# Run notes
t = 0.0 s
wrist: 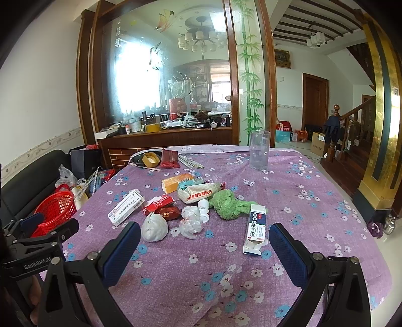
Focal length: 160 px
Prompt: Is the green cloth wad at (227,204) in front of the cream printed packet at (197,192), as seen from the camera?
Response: yes

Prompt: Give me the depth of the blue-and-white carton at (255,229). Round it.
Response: 27 centimeters

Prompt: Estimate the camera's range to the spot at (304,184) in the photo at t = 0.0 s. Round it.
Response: 46 centimeters

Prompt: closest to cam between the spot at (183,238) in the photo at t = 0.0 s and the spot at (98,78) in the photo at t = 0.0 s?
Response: the spot at (183,238) in the photo at t = 0.0 s

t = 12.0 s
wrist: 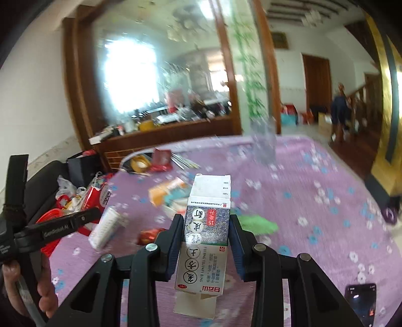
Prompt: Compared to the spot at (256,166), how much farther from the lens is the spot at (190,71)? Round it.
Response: 54 centimeters

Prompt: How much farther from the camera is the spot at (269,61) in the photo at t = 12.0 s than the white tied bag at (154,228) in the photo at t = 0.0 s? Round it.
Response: 33 centimeters

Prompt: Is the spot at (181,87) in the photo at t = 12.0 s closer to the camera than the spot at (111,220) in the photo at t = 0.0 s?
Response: no

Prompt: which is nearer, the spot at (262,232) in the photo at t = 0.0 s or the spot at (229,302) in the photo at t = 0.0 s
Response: the spot at (229,302) in the photo at t = 0.0 s

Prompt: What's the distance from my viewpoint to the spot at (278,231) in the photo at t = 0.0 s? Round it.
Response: 9 centimeters

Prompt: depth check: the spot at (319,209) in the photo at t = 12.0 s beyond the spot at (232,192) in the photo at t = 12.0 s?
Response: no

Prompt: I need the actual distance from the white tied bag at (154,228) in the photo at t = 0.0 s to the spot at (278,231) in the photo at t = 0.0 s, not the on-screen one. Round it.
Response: 25 centimeters

